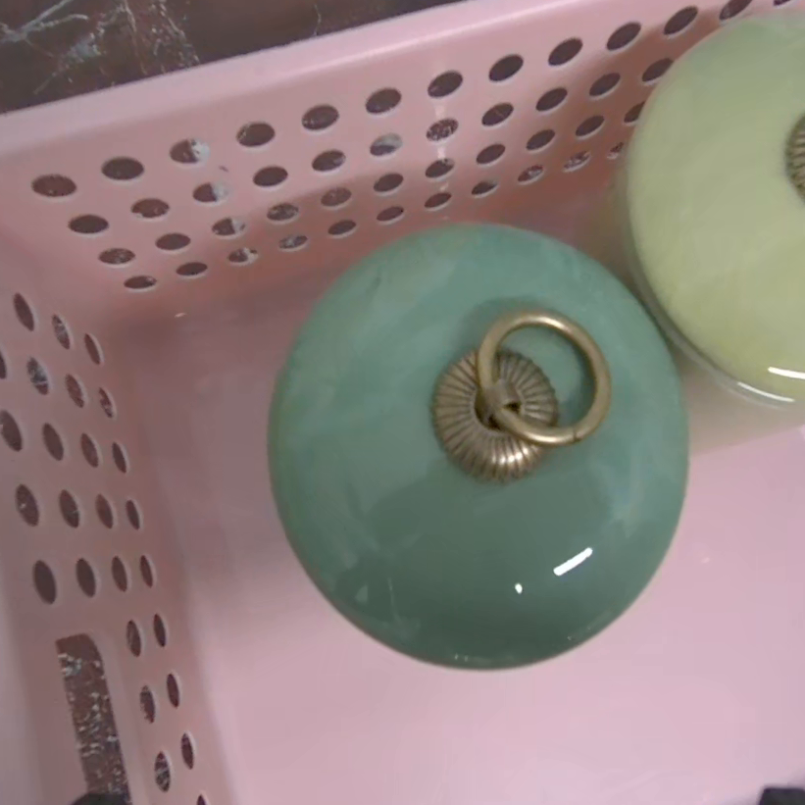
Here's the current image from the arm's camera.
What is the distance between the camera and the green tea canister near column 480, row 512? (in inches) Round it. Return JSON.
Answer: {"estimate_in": 4}
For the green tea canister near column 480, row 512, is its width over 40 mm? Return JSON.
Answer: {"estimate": true}
